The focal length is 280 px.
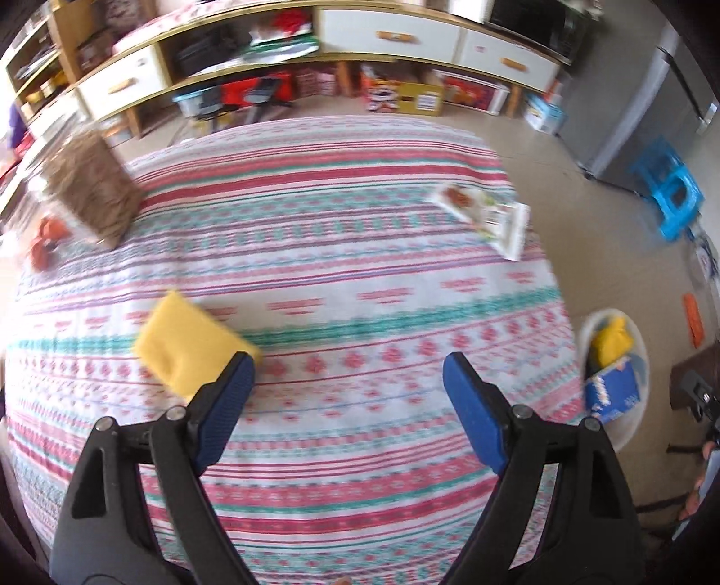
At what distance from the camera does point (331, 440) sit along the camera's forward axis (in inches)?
6.64

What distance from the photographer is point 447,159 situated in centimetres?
28.5

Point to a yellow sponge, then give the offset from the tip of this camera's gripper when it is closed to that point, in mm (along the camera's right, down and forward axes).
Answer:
[189,344], offset (-106, 6, 31)

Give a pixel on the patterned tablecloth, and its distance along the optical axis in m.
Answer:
(314, 269), 0.222 m

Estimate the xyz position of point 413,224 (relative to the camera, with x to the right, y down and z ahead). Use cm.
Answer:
(6.0, -5.3, 24.4)

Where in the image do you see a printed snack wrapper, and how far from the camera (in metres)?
[488, 213], 0.246 metres

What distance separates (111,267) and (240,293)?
0.160 m

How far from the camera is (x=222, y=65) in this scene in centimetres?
62.2

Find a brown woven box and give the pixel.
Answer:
(92, 189)

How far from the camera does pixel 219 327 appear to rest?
0.168 m

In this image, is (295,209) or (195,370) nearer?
(195,370)

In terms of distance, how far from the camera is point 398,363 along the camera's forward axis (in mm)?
193

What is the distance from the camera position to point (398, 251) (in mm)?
231

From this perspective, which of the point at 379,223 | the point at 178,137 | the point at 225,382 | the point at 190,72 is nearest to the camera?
the point at 225,382

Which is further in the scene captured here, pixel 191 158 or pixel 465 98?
pixel 465 98

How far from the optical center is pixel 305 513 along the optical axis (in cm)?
14.3

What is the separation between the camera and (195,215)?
0.237m

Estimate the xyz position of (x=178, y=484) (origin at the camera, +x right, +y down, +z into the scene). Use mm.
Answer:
(-41, 48, 44)

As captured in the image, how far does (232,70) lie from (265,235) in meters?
0.811

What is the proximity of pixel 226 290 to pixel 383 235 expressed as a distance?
14.1cm

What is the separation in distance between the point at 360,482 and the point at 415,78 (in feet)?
3.923

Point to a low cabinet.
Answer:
(396,40)
